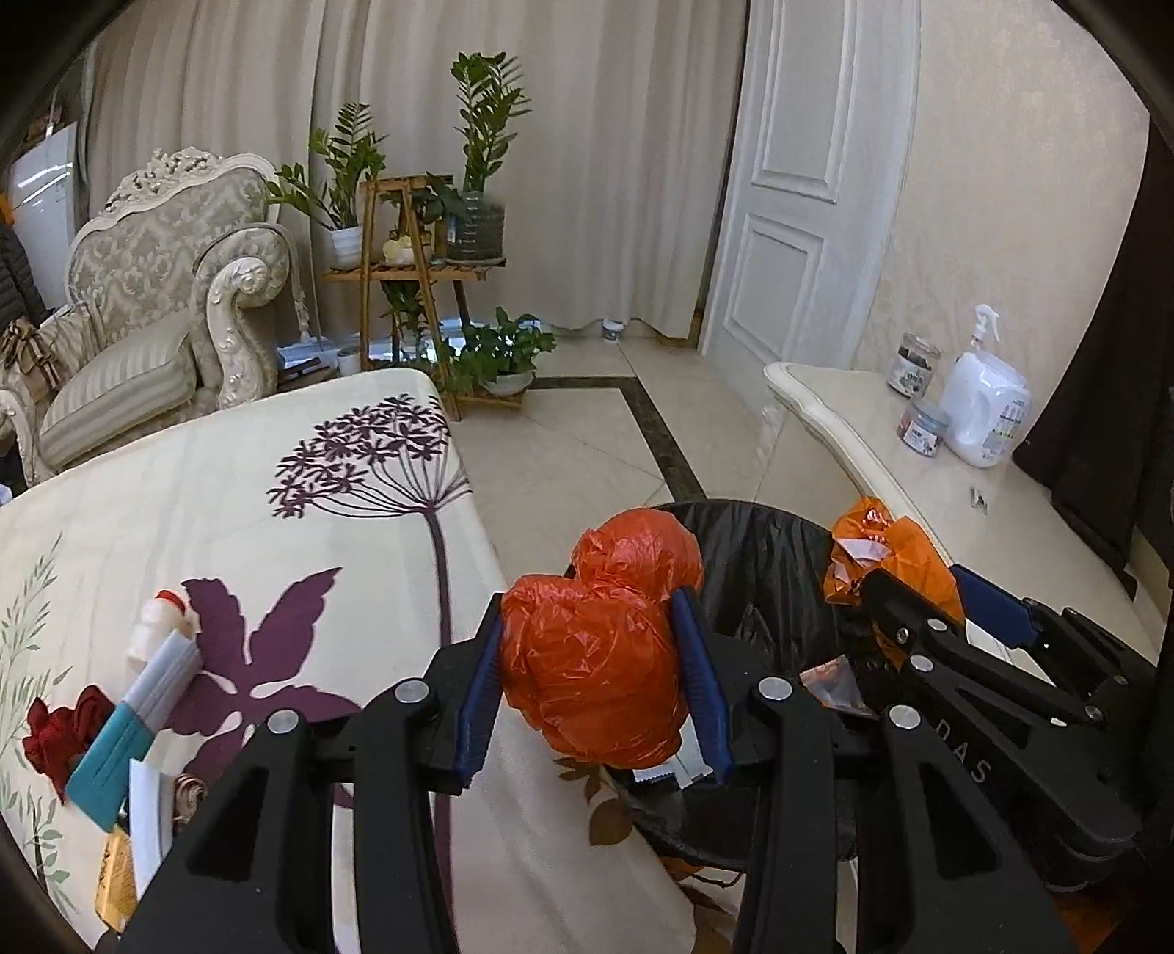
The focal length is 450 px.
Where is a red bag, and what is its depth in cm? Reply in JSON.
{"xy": [588, 650], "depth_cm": 9.6}
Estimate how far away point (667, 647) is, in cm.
10.1
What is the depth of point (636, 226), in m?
1.609
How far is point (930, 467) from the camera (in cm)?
46.3
